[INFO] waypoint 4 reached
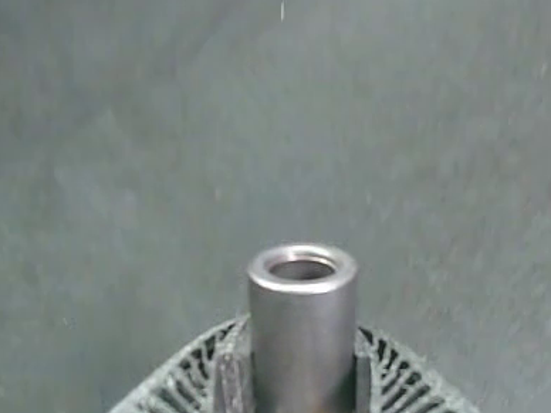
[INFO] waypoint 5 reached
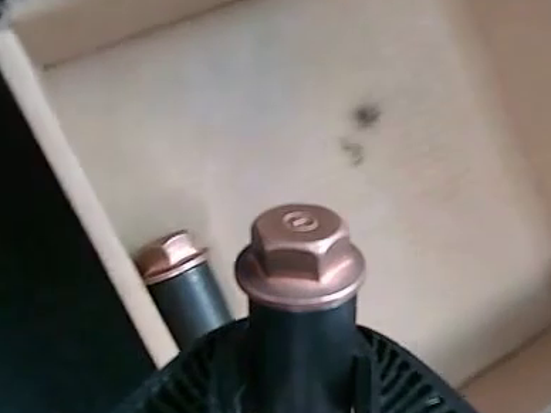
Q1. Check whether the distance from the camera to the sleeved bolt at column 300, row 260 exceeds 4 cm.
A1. Yes.

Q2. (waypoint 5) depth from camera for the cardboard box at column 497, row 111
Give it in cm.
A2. 23.9 cm.

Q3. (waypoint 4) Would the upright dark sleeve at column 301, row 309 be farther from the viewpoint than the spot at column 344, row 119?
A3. No.

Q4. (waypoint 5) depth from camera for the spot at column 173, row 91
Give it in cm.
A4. Estimated at 20.2 cm.

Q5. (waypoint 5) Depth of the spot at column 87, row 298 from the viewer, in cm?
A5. Close to 19.6 cm.

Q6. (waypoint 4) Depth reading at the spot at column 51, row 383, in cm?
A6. Its depth is about 20.0 cm.

